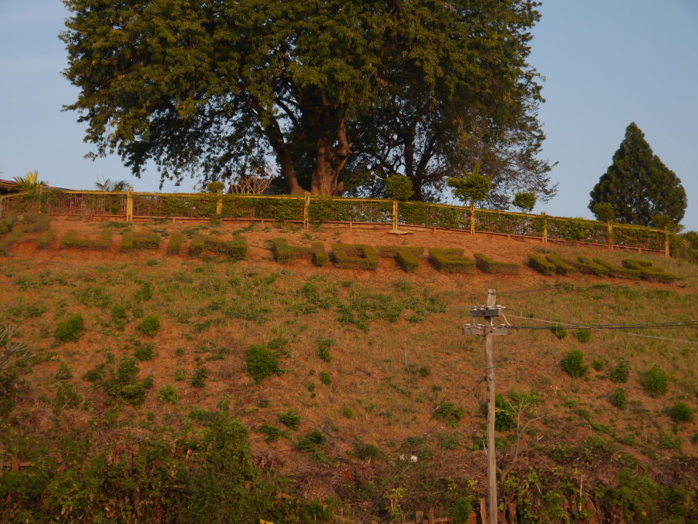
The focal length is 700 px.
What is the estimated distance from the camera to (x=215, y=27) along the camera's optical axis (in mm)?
32410

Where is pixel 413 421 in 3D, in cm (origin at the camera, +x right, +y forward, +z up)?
(181, 1991, -452)

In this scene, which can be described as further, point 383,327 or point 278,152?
point 278,152

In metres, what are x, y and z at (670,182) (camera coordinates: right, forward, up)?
(20.45, 44.90, 5.05)

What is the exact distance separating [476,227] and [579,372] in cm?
1137

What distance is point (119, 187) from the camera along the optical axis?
107 ft

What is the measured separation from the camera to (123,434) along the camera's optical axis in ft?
56.7

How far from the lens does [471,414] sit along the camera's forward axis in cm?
2024

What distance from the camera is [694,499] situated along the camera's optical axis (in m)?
16.4

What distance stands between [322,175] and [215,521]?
23.7 meters

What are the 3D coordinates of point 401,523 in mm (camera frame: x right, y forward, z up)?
(1150, 15403, -5736)

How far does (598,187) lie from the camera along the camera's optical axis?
1846 inches

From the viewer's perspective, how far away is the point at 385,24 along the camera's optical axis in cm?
3202

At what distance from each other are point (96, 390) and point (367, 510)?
8.17m

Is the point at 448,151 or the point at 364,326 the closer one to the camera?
the point at 364,326

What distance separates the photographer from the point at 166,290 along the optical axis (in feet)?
79.0

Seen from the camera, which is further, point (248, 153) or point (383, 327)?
point (248, 153)

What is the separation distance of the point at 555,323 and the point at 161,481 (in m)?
14.0

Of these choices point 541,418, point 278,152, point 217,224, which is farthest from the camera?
point 278,152

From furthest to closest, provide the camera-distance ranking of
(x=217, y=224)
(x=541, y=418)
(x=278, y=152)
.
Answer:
(x=278, y=152)
(x=217, y=224)
(x=541, y=418)

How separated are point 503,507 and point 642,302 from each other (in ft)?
44.2

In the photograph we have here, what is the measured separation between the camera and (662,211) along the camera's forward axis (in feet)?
147

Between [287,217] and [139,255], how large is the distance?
268 inches
